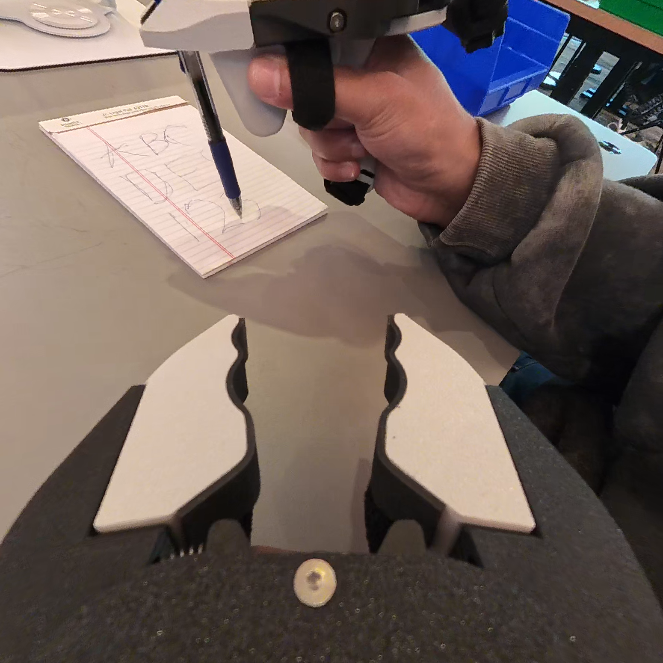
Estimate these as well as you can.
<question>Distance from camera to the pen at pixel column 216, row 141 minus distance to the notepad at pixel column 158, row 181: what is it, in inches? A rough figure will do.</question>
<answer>about -2 in</answer>
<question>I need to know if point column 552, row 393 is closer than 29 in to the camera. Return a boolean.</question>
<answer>true</answer>
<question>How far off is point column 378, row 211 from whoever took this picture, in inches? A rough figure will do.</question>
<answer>about 12 in</answer>
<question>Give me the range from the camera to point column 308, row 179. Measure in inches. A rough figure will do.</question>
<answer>about 13 in</answer>
